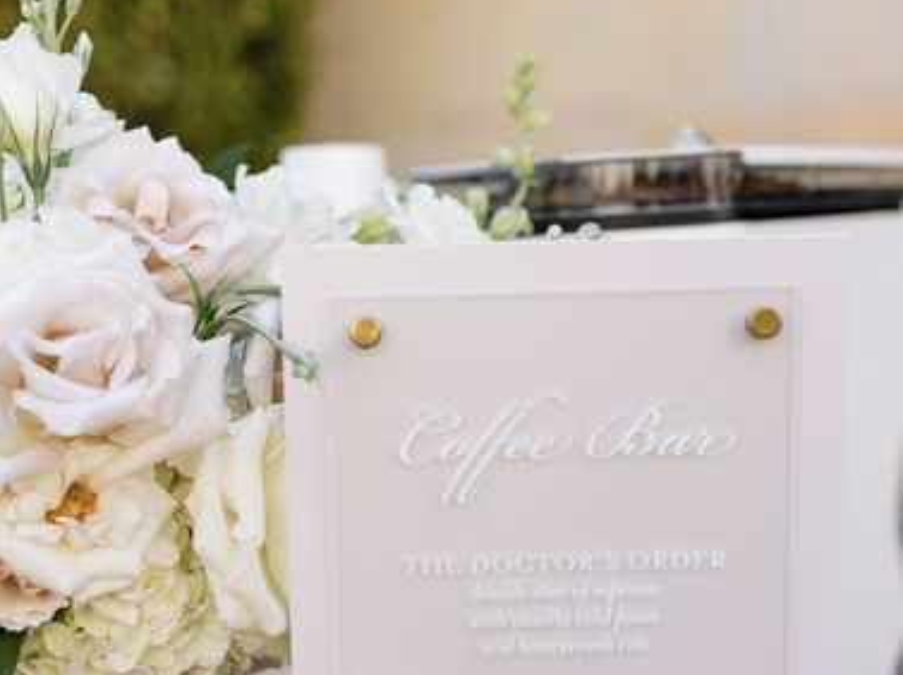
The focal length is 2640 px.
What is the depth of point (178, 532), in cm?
95.6
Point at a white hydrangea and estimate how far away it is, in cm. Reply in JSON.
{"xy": [137, 640], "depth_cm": 94.2}
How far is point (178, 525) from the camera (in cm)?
95.7
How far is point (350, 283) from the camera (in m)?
0.923
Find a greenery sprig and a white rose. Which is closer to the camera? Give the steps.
Greenery sprig: pixel (516, 154), depth ≈ 115.1 cm
White rose: pixel (65, 355), depth ≈ 89.4 cm
Compare the depths: 89.4 < 115.1
Answer: white rose
